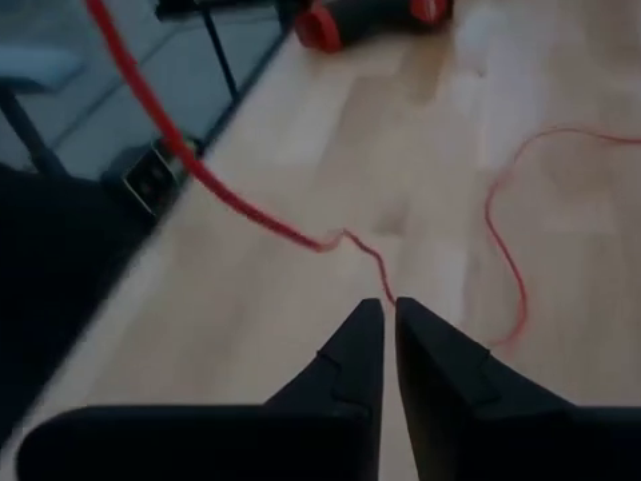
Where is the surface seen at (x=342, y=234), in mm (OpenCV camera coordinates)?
(16, -4, 301)

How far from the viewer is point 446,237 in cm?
27.5

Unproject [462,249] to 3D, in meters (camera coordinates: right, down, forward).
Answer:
(0.089, 0.005, 0.265)

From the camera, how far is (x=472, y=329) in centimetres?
22.9

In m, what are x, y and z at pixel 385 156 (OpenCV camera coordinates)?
(0.052, -0.066, 0.344)

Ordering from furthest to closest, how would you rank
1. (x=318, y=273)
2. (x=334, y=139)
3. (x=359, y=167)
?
(x=334, y=139), (x=359, y=167), (x=318, y=273)

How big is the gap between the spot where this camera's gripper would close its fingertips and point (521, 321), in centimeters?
14.9

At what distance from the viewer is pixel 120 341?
290mm

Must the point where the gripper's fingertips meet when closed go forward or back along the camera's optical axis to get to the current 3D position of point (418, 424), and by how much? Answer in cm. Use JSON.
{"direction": "back", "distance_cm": 2.6}

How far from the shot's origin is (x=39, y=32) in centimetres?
327.7

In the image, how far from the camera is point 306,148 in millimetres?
379

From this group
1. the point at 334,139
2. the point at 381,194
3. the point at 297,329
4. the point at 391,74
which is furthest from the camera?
the point at 391,74

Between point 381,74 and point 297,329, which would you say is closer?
point 297,329

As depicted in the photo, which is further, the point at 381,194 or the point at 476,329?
the point at 381,194

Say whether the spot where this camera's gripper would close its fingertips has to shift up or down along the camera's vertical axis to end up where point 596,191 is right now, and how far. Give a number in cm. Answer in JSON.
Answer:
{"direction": "up", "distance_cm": 5.0}

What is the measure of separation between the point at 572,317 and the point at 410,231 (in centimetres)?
10.9

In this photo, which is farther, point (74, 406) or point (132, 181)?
point (132, 181)

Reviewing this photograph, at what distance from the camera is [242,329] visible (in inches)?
10.63

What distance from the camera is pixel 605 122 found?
305 mm

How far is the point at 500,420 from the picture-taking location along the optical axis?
0.051 metres

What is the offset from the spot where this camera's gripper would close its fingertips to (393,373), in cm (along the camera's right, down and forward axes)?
(2.1, 5.1, 11.7)

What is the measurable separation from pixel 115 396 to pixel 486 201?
26.2 cm

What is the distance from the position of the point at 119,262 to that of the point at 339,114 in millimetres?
226

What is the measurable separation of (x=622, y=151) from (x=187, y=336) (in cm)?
31.4

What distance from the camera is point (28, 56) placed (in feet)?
2.411

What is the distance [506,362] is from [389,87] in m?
0.287

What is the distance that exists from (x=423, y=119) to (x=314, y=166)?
0.101 metres
